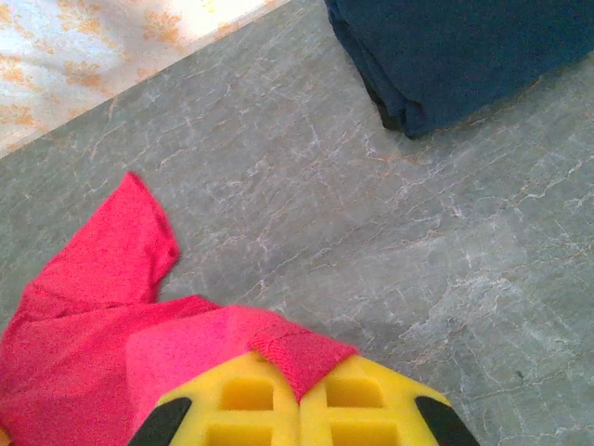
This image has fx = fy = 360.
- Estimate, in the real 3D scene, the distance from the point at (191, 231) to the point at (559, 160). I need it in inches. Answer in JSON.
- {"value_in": 14.2}
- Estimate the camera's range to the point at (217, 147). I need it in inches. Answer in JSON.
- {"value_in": 17.0}
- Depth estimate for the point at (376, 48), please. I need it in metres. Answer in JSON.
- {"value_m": 0.318}
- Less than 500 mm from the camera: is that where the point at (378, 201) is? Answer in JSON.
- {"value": true}
